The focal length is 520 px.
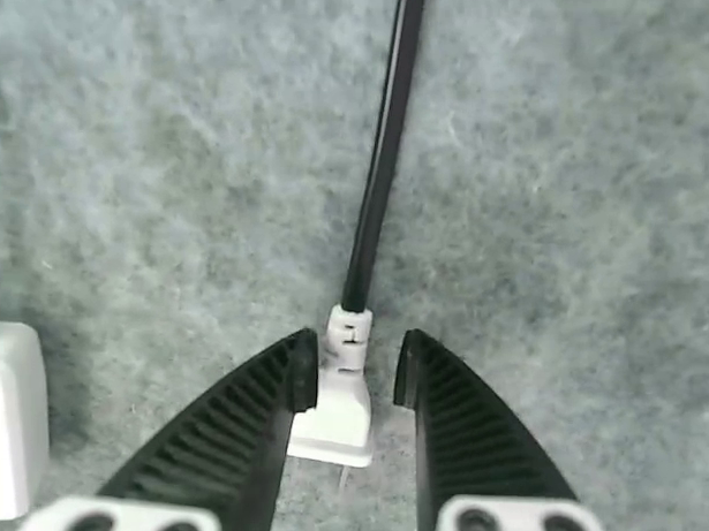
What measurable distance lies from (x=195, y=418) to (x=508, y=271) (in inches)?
3.41

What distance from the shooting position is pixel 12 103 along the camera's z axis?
127 mm

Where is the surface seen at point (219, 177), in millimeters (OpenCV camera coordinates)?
(-34, -22, 132)

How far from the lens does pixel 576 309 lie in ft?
0.474

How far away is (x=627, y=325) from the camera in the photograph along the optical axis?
5.75 inches

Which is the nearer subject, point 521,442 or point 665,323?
point 521,442

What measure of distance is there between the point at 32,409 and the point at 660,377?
0.576 feet

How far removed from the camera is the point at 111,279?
140 millimetres

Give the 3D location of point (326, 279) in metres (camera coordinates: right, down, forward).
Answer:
(-0.007, 0.004, 0.140)

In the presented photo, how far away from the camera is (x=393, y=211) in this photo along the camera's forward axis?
0.134m

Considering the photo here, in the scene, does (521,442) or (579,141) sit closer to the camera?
(521,442)

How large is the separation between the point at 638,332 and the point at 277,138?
0.364 feet

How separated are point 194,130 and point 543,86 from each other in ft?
0.280

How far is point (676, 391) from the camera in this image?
0.153m

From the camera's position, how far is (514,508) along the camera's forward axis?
0.247 feet

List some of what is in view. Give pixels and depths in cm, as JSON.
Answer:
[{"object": "worktop", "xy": [560, 160], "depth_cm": 13.1}, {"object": "white plug", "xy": [334, 408], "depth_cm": 14.2}]

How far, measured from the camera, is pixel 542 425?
154mm

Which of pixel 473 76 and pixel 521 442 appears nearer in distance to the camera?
pixel 521 442
